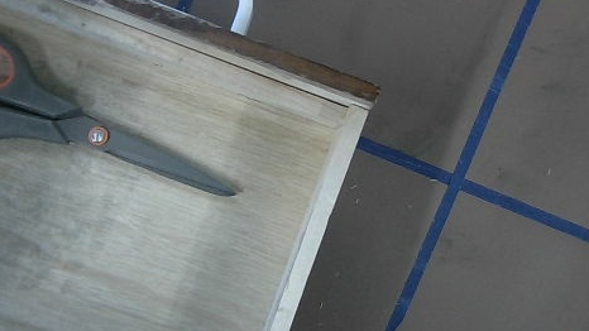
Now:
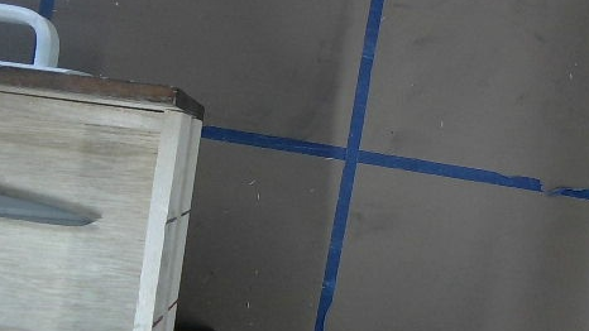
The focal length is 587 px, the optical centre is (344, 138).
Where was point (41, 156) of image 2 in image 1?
[198, 118]
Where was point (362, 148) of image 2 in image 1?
[467, 177]
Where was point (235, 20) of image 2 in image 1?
[377, 26]
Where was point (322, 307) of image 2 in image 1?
[392, 323]
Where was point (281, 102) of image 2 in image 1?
[401, 115]
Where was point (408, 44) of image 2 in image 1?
[536, 88]
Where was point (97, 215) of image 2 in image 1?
[239, 189]
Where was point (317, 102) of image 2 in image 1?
[436, 123]
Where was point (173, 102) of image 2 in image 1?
[373, 101]
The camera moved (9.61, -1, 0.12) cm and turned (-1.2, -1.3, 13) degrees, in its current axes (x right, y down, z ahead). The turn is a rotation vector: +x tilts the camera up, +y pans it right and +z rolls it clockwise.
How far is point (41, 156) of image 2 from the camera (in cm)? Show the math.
In image 1: (198, 118)
Lens distortion: small
Without the rotation = (198, 118) rotated by (1.2, 1.3, -13) degrees = (210, 138)
Parallax in x = 210 − 41 = 169 px
Pixels from centre = 210 − 344 = -134 px
Depth = (focal length × move right − pixels from centre × move ahead) / parallax = (587 × 9.61 − (-134) × 0.12) / 169 = (5641.07 − (-16.08)) / 169 = 5657.15 / 169 = 33.5 cm
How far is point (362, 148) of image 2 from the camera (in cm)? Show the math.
In image 1: (467, 177)
Lens distortion: small
Without the rotation = (467, 177) rotated by (1.2, 1.3, -13) degrees = (485, 135)
Parallax in x = 485 − 362 = 123 px
Pixels from centre = 485 − 344 = 141 px
Depth = (focal length × move right − pixels from centre × move ahead) / parallax = (587 × 9.61 − 141 × 0.12) / 123 = (5641.07 − 16.92) / 123 = 5624.15 / 123 = 45.7 cm
